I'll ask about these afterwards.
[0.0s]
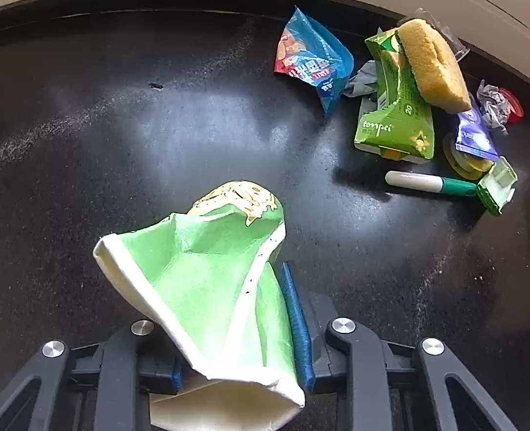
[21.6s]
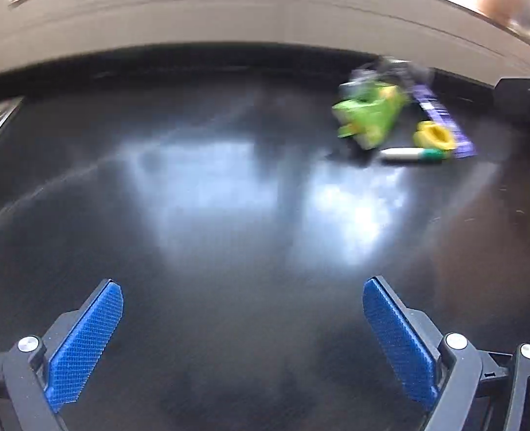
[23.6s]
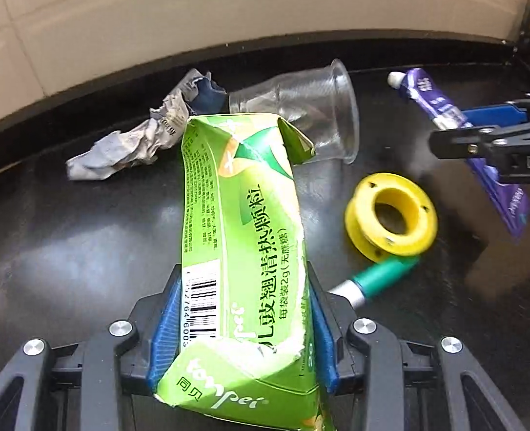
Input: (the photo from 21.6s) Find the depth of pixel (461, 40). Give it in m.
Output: 0.377
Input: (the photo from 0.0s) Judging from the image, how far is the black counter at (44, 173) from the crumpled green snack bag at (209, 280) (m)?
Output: 0.204
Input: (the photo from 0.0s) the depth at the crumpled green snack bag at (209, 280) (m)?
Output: 0.093
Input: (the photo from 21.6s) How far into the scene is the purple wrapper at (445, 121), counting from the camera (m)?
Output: 0.374
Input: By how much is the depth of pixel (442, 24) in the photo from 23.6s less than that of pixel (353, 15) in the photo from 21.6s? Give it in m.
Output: 0.091
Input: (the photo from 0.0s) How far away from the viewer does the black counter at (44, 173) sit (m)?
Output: 0.198
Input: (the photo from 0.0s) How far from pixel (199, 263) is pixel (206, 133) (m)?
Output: 0.154
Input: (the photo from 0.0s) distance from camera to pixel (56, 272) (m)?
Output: 0.172
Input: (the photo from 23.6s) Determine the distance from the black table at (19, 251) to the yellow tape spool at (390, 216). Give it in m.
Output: 0.266
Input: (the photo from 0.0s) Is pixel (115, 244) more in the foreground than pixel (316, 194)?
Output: Yes
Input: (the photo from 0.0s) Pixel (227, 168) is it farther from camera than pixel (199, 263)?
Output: Yes
